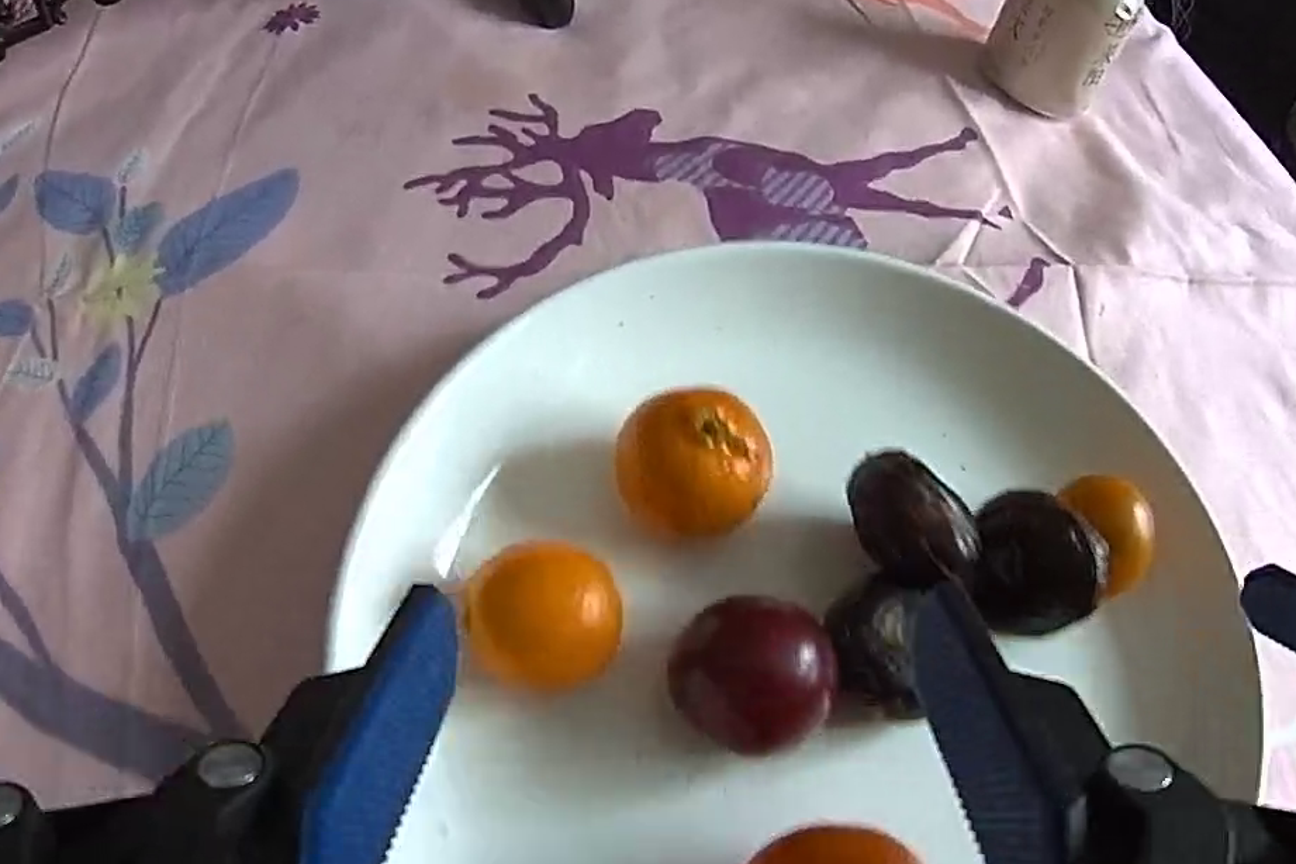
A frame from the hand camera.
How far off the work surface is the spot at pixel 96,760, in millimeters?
about 0 millimeters

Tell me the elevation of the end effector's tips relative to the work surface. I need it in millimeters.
about 94 millimeters

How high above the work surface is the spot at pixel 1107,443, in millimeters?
about 22 millimeters

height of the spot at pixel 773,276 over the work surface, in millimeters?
about 28 millimeters

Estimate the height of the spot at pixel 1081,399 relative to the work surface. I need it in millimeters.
about 25 millimeters

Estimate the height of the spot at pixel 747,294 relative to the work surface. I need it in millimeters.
about 25 millimeters

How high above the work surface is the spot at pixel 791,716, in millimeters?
about 31 millimeters

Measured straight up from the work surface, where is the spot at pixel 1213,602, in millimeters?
about 24 millimeters

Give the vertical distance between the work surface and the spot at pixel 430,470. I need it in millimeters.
about 28 millimeters

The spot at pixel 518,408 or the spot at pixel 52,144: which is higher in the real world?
the spot at pixel 518,408

